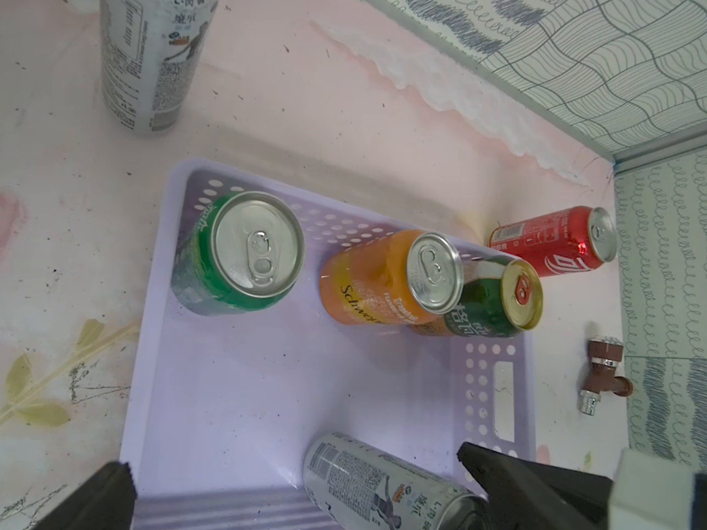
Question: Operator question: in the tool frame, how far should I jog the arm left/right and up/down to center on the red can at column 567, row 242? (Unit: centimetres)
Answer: 26.5 cm to the right, 5.9 cm down.

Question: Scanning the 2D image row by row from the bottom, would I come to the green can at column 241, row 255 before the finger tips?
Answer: No.

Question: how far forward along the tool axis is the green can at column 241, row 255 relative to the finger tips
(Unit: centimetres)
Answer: About 11.7 cm.

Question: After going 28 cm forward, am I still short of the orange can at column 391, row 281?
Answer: No.

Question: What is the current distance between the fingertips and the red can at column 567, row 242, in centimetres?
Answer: About 39.7 cm.

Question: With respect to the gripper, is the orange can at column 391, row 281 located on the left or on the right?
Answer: Right.

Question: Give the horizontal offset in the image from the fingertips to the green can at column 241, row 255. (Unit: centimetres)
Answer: 3.6 cm to the left.

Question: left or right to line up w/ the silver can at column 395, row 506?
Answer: Right.

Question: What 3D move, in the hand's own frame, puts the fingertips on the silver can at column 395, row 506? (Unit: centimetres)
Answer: 5.0 cm to the right, 12.4 cm down, 7.3 cm forward.

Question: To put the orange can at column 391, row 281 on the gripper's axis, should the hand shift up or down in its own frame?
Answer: Down.

